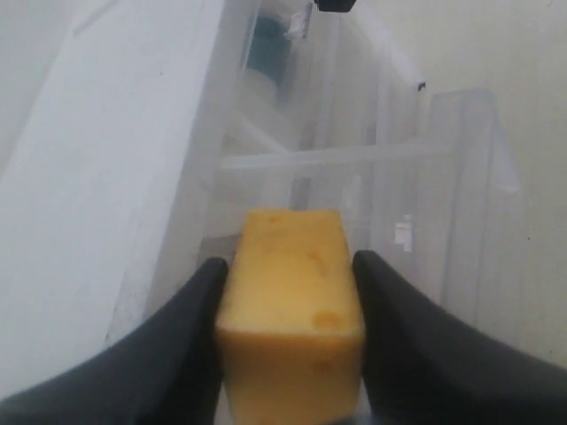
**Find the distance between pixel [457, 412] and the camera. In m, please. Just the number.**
0.050

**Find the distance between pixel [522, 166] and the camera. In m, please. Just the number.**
0.340

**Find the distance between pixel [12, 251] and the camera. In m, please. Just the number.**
0.280

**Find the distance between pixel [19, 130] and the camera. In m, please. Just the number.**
0.359

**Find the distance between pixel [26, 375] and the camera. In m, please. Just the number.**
0.204

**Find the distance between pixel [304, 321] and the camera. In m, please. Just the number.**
0.082

